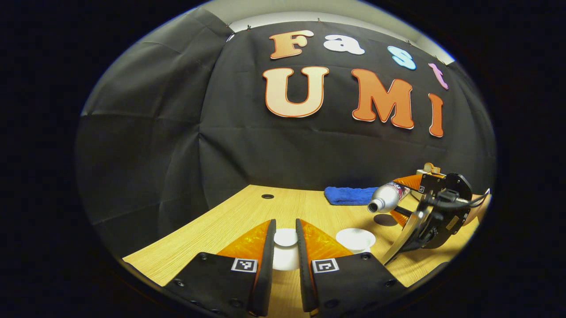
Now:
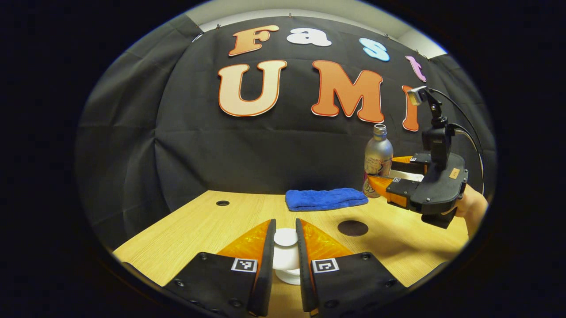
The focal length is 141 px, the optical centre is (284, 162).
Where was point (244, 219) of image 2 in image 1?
[292, 211]
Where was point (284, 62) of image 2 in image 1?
[327, 69]
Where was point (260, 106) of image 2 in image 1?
[306, 108]
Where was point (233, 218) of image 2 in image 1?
[281, 210]
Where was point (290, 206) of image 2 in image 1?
[331, 200]
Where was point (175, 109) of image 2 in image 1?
[220, 107]
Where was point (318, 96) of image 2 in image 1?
[358, 102]
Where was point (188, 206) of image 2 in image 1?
[234, 199]
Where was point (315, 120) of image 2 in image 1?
[355, 124]
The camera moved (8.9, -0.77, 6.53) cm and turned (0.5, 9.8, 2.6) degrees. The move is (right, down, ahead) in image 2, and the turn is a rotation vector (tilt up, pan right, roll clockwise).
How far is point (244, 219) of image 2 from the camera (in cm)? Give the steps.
Match in image 1: (292, 211)
Lens distortion: too large to triangulate
Depth ≈ 42.9 cm
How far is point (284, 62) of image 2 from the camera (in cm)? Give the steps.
Match in image 1: (327, 69)
Lens distortion: too large to triangulate
Depth ≈ 50.2 cm
